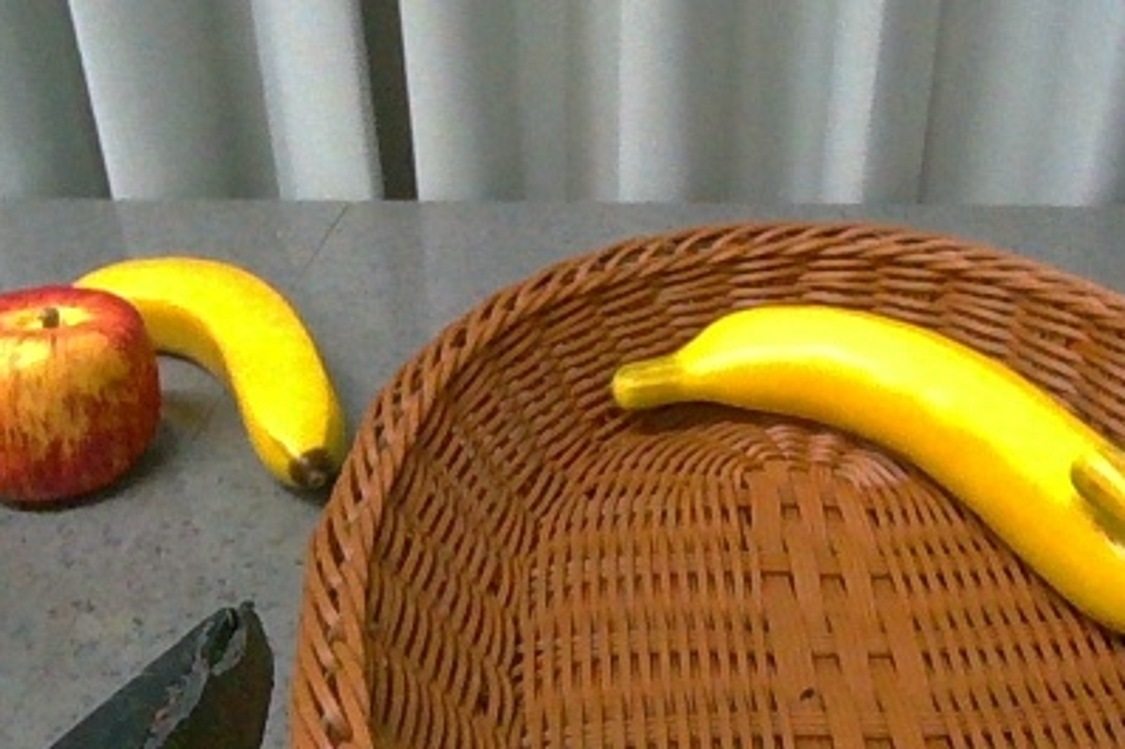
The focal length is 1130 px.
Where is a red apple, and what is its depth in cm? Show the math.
Pixel: (46, 368)
Edge pixels: (31, 290), (69, 496)
Size in pixels = √((69 - 31)² + (496 - 290)²) = 209 px
Actual size ≈ 7.0 cm
Depth = focal length · actual size / size in pixels = 1130 · 7.0 / 209 = 37.8 cm
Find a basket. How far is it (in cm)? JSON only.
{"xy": [699, 730], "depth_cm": 27.8}
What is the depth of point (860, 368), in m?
0.365
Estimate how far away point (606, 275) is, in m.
0.385
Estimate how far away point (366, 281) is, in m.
0.531
